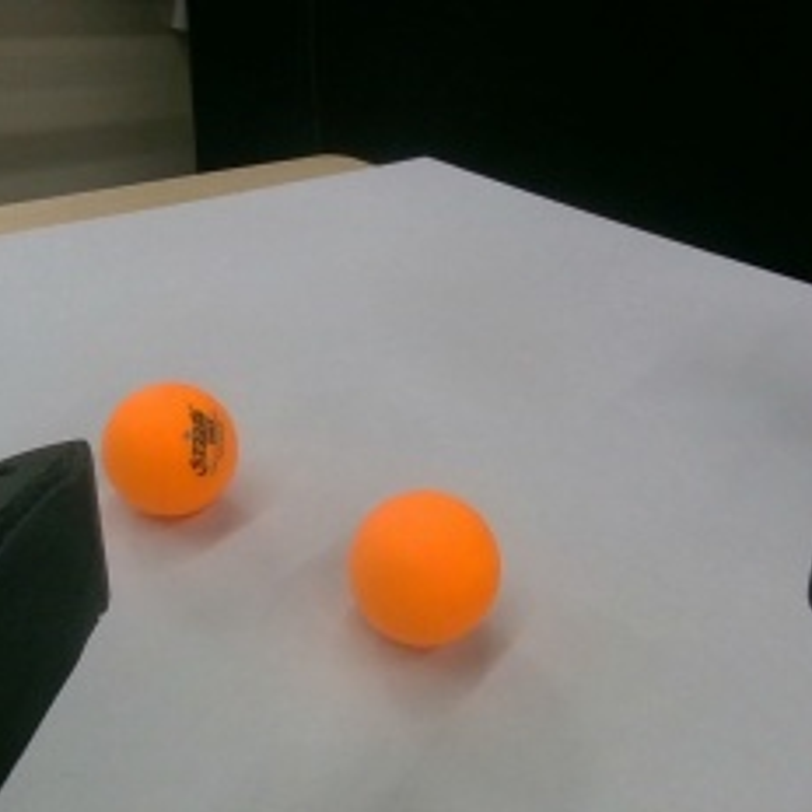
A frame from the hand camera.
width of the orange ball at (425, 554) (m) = 0.037
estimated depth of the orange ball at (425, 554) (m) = 0.184
